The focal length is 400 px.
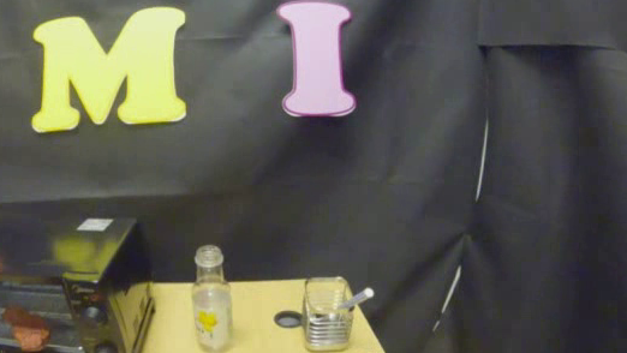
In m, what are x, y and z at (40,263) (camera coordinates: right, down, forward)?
(-0.352, 0.120, 0.393)

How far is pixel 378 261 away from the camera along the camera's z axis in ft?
3.067

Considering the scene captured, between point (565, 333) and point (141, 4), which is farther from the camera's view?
point (141, 4)

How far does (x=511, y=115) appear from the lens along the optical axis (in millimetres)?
799

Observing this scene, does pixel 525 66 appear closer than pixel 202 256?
No

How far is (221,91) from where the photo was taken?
785 millimetres

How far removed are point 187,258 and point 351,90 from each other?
1.874 feet

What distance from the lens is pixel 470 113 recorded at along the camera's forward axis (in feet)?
2.948

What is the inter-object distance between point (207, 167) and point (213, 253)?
1.122ft

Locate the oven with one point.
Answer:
(36, 292)

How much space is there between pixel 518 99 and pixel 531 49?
0.442ft

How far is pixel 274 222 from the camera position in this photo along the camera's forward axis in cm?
86.2

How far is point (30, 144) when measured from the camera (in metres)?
0.693

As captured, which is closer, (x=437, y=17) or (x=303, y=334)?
(x=303, y=334)

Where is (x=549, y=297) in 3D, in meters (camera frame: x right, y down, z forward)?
(0.500, 0.255, 0.649)

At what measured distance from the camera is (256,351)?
53.7cm

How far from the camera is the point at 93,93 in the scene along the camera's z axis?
721mm

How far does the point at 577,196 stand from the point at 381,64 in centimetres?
52.5
